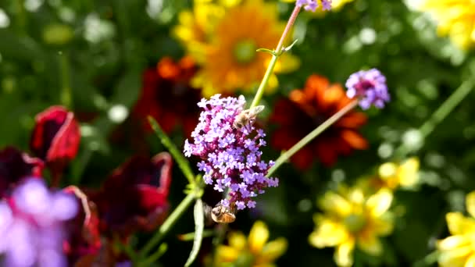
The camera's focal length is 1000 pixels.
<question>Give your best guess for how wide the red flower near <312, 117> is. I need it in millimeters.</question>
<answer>72 mm, roughly.</answer>
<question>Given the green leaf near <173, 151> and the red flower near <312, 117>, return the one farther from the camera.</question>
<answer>The red flower is the farther one.</answer>
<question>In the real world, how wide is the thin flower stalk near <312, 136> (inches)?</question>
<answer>Approximately 0.1 in.</answer>
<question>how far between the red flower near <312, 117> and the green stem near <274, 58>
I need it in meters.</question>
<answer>Roughly 0.362 m.</answer>
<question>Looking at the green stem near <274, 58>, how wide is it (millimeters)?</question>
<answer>2 mm or so.</answer>
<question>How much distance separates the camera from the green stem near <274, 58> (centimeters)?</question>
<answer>Roughly 38.2 cm.</answer>
